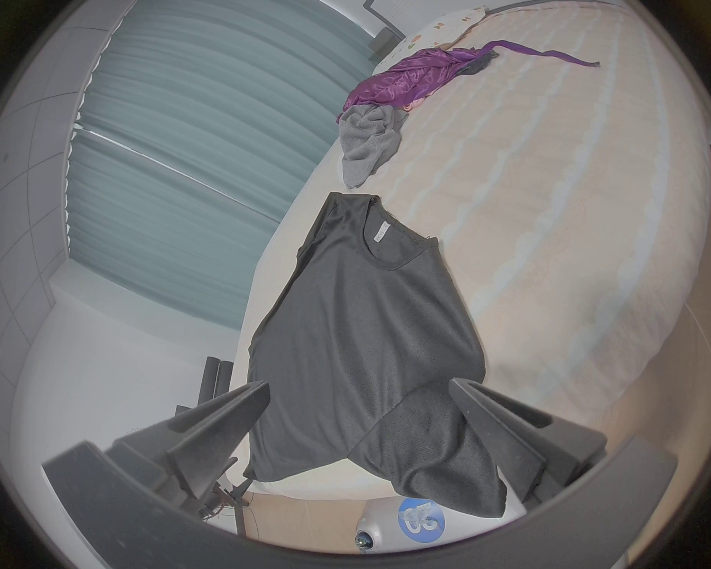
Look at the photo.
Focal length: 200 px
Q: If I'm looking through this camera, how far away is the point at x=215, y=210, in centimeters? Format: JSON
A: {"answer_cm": 142.2}
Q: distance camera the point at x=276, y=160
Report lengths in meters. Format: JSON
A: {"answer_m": 1.325}
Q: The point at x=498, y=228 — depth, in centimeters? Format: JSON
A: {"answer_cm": 15.0}
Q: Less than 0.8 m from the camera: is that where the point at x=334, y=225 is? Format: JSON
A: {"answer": true}
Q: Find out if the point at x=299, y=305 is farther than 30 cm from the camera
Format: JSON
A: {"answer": true}
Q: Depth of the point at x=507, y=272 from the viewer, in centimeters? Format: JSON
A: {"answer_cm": 13.3}
